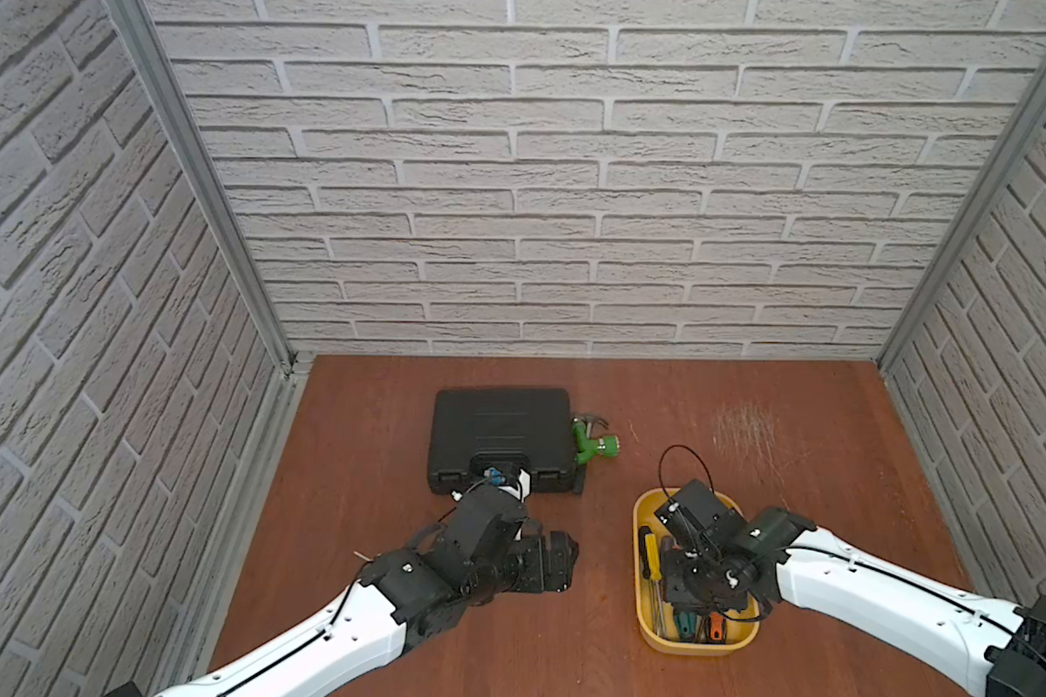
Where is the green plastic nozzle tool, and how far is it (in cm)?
(587, 448), 106.6 cm
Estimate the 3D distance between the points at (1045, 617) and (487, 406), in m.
0.817
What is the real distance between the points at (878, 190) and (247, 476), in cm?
115.9
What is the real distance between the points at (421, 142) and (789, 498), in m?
0.802
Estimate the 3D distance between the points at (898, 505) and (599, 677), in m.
0.570
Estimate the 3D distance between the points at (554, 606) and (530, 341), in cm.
54.1
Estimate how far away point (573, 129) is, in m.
0.922
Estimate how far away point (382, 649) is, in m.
0.528
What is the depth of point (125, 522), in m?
0.811
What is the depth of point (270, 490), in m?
1.047
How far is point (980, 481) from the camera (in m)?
1.000
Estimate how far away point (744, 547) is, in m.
0.600
